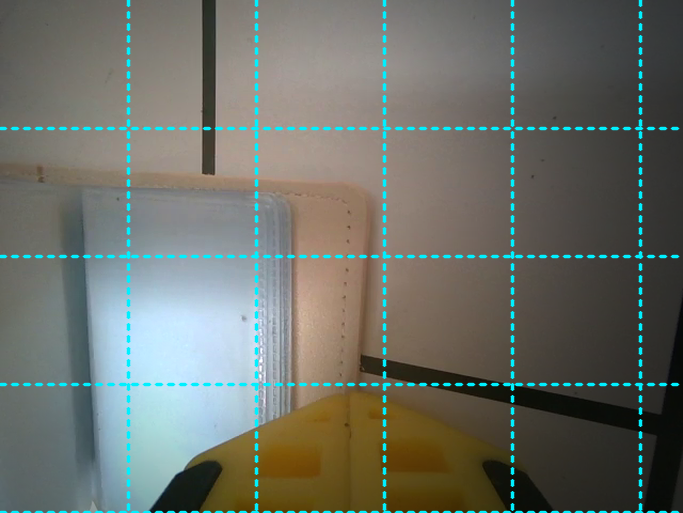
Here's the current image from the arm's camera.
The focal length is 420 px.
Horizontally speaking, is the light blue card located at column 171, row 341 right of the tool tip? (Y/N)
N
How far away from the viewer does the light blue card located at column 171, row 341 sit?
105 mm
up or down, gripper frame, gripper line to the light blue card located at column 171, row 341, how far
Up 7 mm
